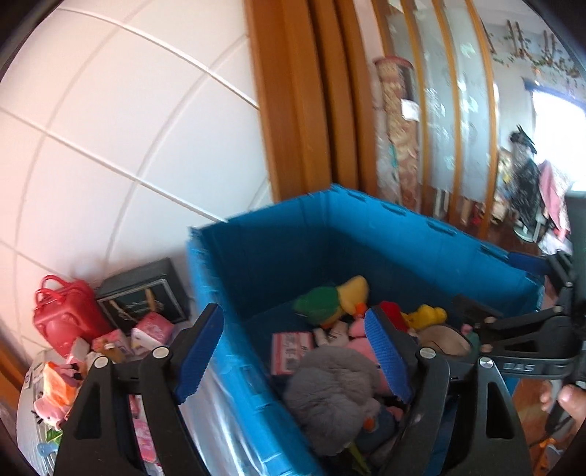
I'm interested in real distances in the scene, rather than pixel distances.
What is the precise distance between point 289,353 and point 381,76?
4.297ft

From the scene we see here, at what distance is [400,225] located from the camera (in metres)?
0.449

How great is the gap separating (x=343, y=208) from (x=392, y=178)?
626 millimetres

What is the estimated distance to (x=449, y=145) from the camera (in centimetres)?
105.1

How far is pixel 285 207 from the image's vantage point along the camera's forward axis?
62.7 cm

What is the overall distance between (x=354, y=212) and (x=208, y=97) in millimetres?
680

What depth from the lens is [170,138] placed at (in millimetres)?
672

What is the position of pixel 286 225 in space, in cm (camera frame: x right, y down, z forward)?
(-1.1, -5.4, 64.6)

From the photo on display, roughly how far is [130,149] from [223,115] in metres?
0.379

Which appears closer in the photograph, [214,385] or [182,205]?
[214,385]

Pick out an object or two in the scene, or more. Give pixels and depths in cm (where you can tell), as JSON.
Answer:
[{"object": "white tiled wall", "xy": [110, 128]}, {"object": "red toy bag", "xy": [62, 315]}, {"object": "grey fluffy plush", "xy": [330, 385]}, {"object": "dark box", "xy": [143, 297], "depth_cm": 61.2}]

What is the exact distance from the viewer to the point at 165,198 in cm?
74.3

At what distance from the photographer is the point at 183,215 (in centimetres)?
80.2

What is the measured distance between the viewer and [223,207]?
877mm

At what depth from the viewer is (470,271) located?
12.21 inches

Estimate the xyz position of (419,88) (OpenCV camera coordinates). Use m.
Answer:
(0.801, -0.966, 0.962)

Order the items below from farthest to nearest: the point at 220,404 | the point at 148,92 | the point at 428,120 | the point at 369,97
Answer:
1. the point at 428,120
2. the point at 369,97
3. the point at 148,92
4. the point at 220,404

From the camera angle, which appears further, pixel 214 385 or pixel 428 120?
pixel 428 120
